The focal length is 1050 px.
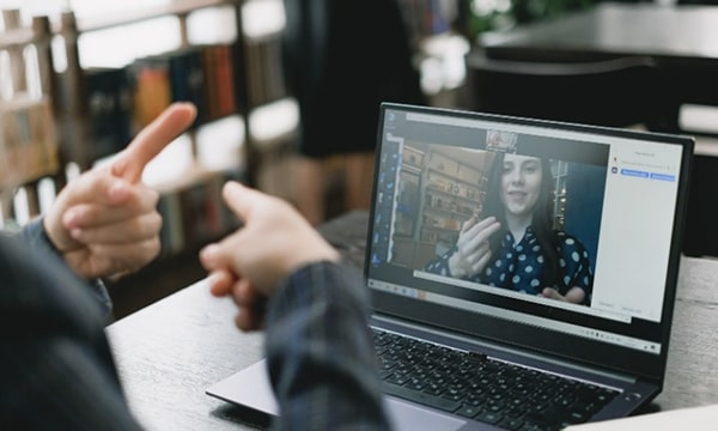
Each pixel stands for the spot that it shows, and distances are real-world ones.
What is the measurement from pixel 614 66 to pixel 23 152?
71.2 inches

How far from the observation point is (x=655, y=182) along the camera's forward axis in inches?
49.0

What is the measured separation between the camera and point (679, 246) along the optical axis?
1.23m

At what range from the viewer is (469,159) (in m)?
1.37

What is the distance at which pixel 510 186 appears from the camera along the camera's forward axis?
134cm

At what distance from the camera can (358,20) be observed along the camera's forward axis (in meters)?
3.80

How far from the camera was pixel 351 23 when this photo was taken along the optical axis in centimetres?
379

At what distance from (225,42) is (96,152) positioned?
2.56ft

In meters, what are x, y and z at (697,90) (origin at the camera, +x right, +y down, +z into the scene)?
(0.98, -0.36, 3.07)

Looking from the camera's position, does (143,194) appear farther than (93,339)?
Yes

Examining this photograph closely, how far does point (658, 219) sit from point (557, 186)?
0.13 meters

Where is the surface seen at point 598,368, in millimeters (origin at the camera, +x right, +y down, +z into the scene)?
(291, 185, 1279)

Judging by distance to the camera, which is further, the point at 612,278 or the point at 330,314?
the point at 612,278

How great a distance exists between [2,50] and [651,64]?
1.93 metres

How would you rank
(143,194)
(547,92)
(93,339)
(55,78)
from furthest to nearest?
1. (55,78)
2. (547,92)
3. (143,194)
4. (93,339)

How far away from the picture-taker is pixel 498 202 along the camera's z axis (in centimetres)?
134

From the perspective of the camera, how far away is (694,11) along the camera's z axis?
12.5ft

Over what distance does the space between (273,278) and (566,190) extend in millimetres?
520

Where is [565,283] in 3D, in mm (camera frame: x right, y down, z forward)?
(254, 83, 1299)

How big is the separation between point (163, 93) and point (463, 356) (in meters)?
2.67

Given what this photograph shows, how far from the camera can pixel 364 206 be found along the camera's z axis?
434cm

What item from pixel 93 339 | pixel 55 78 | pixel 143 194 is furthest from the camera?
pixel 55 78

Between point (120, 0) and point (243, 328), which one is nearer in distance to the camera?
point (243, 328)
